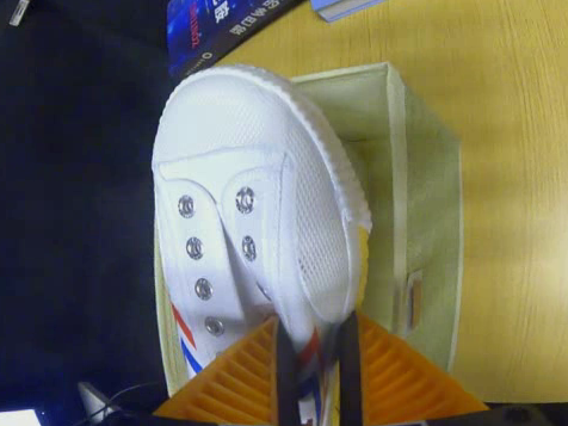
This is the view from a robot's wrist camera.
point (427, 6) depth = 33.4 cm
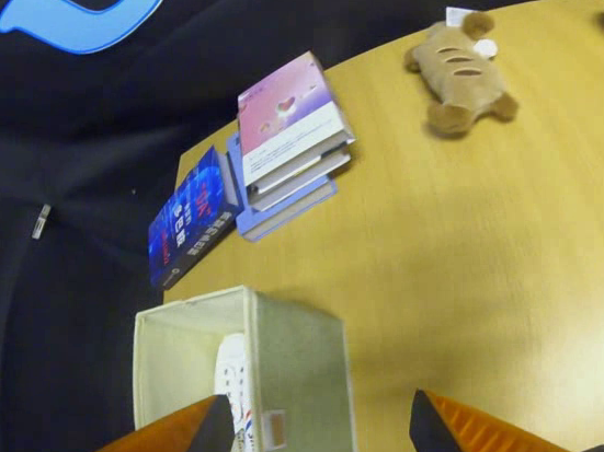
point (327, 419) depth = 31.0 cm
